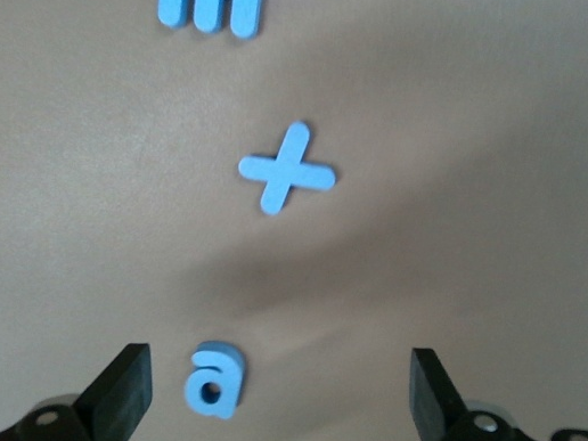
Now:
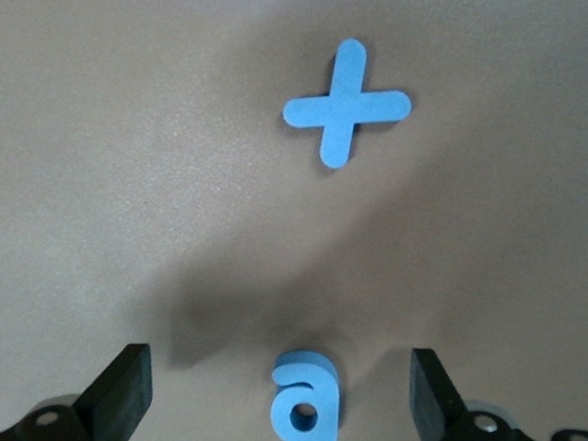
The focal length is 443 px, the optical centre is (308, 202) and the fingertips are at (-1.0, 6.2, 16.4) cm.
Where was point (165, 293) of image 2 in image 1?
[121, 278]
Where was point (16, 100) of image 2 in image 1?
[29, 103]
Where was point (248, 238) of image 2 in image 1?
[195, 250]
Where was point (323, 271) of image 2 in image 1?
[247, 287]
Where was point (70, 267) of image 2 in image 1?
[47, 242]
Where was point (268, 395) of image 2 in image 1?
[186, 371]
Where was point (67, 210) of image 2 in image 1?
[54, 197]
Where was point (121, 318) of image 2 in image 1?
[82, 290]
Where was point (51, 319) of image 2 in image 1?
[23, 280]
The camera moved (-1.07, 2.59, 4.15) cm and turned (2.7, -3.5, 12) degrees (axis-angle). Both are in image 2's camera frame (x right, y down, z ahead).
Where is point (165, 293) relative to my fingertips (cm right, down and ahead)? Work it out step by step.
Same point in image 1: (121, 278)
Lens distortion: small
Corrected for the turn = (121, 278) rotated by (-2.7, 3.5, -12) degrees = (172, 332)
Shift in y = 332 − 293 = 39 px
Pixels from centre = 332 − 202 = 130 px
Depth = (focal length × move down − pixels from centre × move ahead) / shift = (443 × 2.59 − 130 × 4.15) / 39 = (1147.37 − 539.5) / 39 = 607.87 / 39 = 15.6 cm
Right of the camera = (x − centre x) × depth / focal length = (165 − 308) × 15.6 / 443 = -5.0 cm
Down from the camera = (y − centre y) × depth / focal length = (293 − 202) × 15.6 / 443 = 3.2 cm
From the fingertips = (right, down, depth) − fingertips = (-5.0, 3.2, 15.6) − (-1.0, 6.2, 16.4) = (-4.0, -3.0, -0.8) cm
Between the fingers? no
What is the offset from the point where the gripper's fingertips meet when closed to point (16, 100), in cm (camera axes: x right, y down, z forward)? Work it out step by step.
Same point in image 1: (29, 103)
Lens distortion: small
Corrected for the turn = (29, 103) rotated by (-2.7, 3.5, -12) degrees = (55, 182)
Shift in y = 182 − 100 = 82 px
Pixels from centre = 182 − 202 = -20 px
Depth = (focal length × move down − pixels from centre × move ahead) / shift = (443 × 2.59 − (-20) × 4.15) / 82 = (1147.37 − (-83)) / 82 = 1230.37 / 82 = 15.0 cm
Right of the camera = (x − centre x) × depth / focal length = (16 − 308) × 15.0 / 443 = -9.9 cm
Down from the camera = (y − centre y) × depth / focal length = (100 − 202) × 15.0 / 443 = -3.5 cm
From the fingertips = (right, down, depth) − fingertips = (-9.9, -3.5, 15.0) − (-1.0, 6.2, 16.4) = (-8.9, -9.7, -1.4) cm
Between the fingers? no
